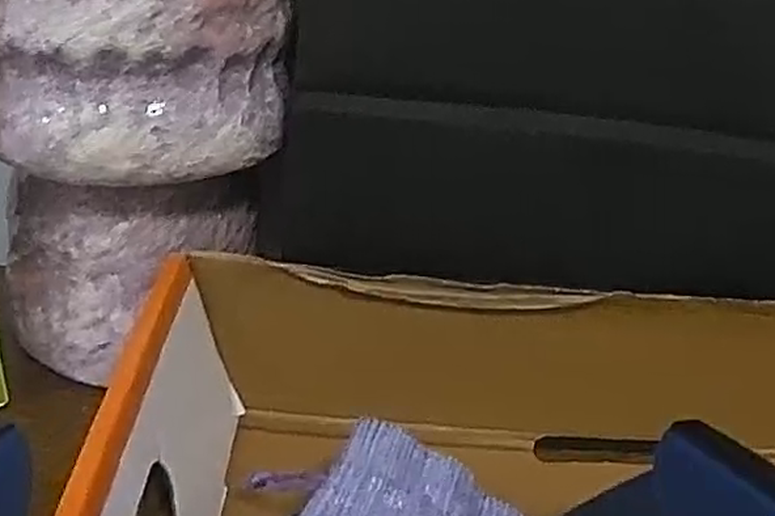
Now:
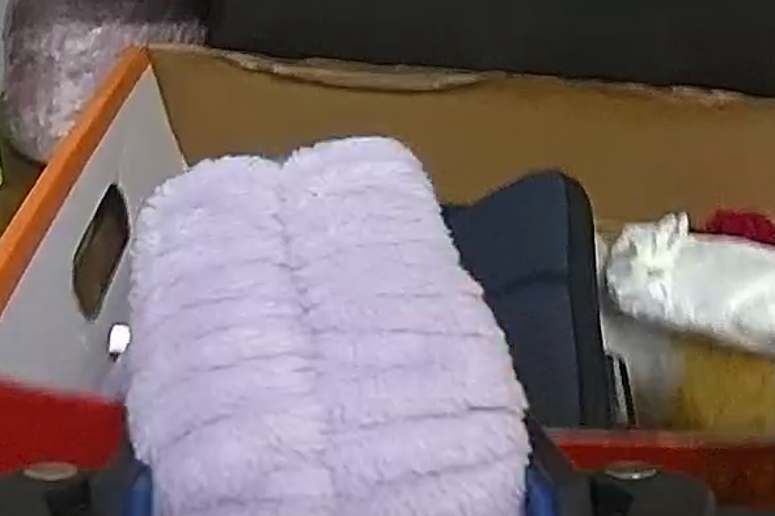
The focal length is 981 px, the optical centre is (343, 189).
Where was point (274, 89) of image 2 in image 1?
[348, 309]
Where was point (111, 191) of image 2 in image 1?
[155, 470]
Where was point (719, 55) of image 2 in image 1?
out of view
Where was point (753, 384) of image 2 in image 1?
out of view
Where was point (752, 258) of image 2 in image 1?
out of view
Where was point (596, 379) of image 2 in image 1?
out of view
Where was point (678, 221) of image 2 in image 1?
out of view
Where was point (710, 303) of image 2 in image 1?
out of view
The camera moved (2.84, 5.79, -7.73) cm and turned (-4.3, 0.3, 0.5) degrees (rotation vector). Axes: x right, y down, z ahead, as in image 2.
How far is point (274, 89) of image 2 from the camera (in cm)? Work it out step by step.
Match in image 1: (348, 309)
Lens distortion: small
With the camera's turn undone = (348, 309) rotated by (4.3, -0.3, -0.5) degrees = (344, 235)
Disparity in y = 235 - 89 = 146 px
Pixels from centre = 235 - 189 = 46 px
Depth = (focal length * move down - pixels from centre * move ahead) / disparity = (981 * 5.79 - 46 * (-7.73)) / 146 = (5679.99 - (-355.58)) / 146 = 6035.57 / 146 = 41.3 cm
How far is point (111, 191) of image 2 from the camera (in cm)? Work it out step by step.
Match in image 1: (155, 470)
Lens distortion: too large to triangulate
Depth ~ 33.9 cm
